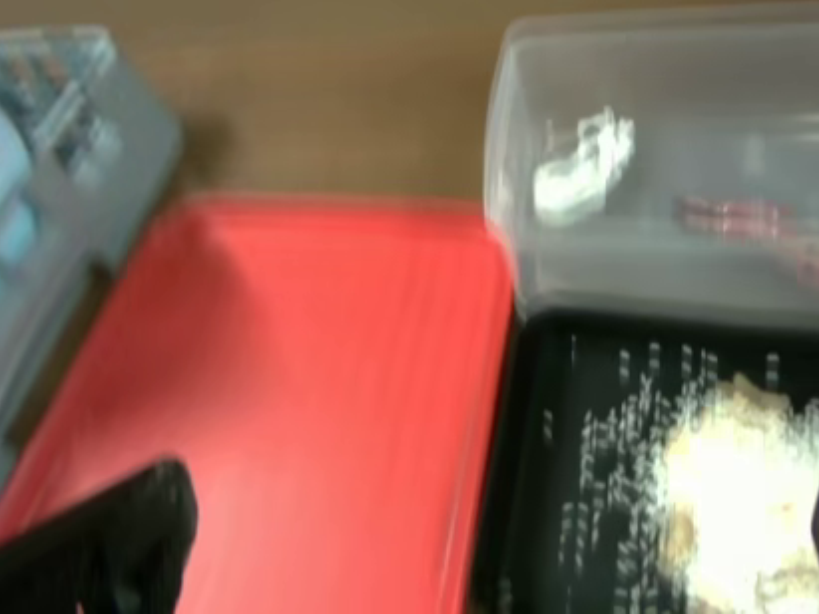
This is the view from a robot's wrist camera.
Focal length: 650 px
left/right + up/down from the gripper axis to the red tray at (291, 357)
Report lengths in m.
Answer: left 0.147, down 0.177
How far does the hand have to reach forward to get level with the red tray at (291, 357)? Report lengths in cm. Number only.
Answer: 29.9
